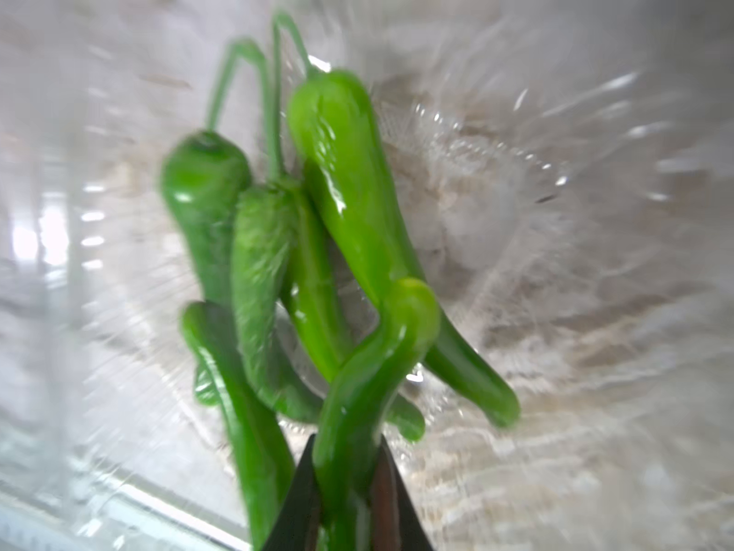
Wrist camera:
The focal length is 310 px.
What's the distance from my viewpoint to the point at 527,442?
13.6 cm.
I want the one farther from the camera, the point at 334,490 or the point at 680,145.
The point at 680,145.
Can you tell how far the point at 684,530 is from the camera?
14.5 cm.
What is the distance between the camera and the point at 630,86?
8.8 cm.
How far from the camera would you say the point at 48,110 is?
10.2 cm.
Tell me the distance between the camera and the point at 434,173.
10.0 cm.
